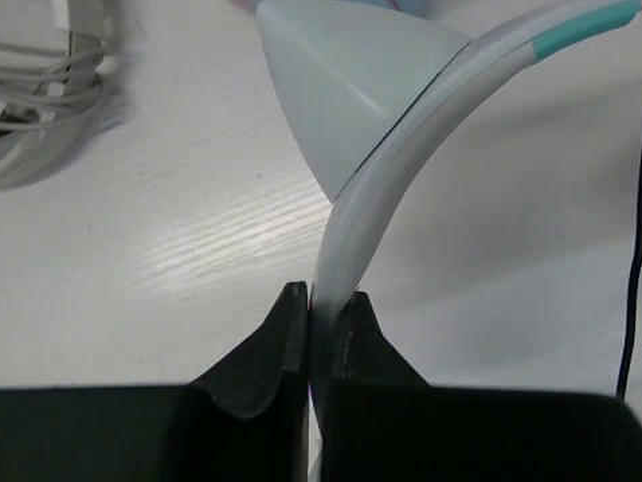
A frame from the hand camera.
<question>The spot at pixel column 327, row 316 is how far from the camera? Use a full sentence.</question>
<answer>In camera coordinates, the spot at pixel column 327, row 316 has a depth of 12.3 cm.</answer>
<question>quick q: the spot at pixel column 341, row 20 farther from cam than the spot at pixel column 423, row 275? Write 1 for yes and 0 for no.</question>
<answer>0</answer>
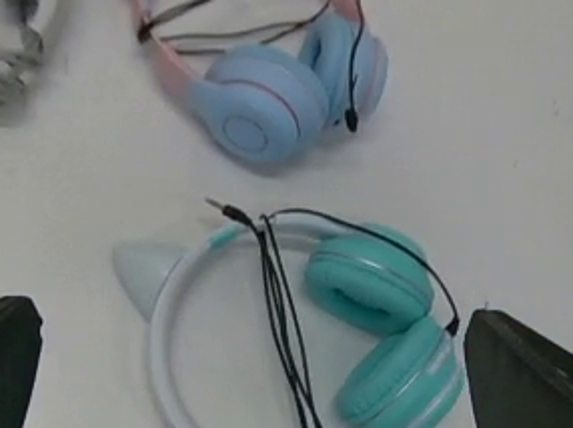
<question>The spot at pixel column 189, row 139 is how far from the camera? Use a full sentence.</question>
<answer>In camera coordinates, the spot at pixel column 189, row 139 has a depth of 56.9 cm.</answer>
